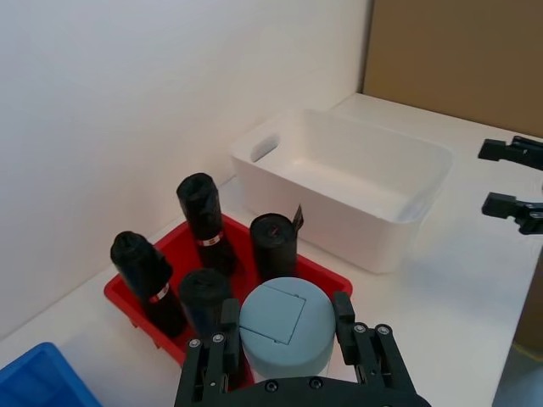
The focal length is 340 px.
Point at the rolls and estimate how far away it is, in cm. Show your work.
Location: (199, 209)
Edge pixels: (191, 233), (222, 222)
Size in pixels = √((222 - 191)² + (233 - 222)²) = 33 px
Actual size ≈ 3.8 cm
Depth = focal length · actual size / size in pixels = 340 · 3.8 / 33 = 39.2 cm
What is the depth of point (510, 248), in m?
0.484
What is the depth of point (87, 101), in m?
0.387
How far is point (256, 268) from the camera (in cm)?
33.2
